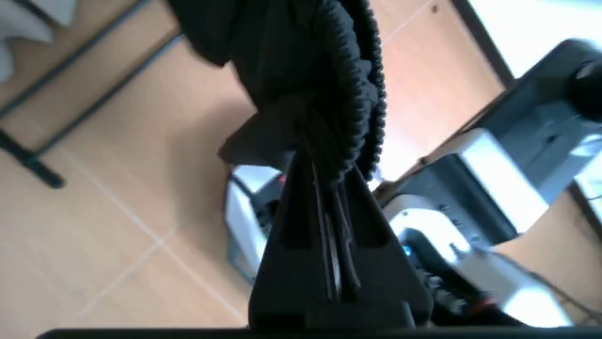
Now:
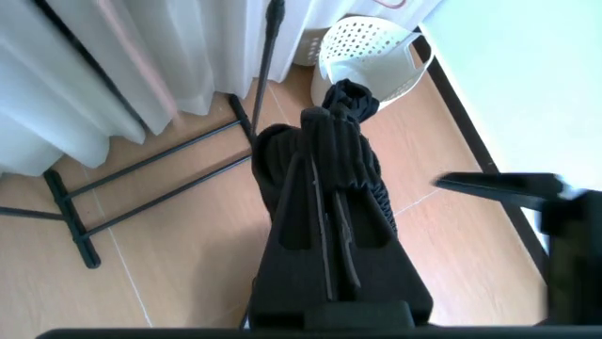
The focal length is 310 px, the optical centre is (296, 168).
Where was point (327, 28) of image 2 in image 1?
out of view
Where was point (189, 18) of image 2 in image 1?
out of view
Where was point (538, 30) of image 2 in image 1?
out of view
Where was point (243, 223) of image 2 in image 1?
[201, 107]
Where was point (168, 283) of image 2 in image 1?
[144, 184]
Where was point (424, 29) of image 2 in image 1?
out of view
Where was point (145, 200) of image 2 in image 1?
[84, 106]
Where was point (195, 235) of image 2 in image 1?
[154, 132]
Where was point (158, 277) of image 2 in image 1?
[131, 181]
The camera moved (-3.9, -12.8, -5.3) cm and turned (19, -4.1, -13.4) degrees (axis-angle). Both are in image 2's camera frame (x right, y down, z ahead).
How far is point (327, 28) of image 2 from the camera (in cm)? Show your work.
Match in image 1: out of view, so can't triangulate
Depth ≈ 120.3 cm
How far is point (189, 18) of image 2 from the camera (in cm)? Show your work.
Match in image 1: out of view, so can't triangulate
Depth ≈ 79.8 cm
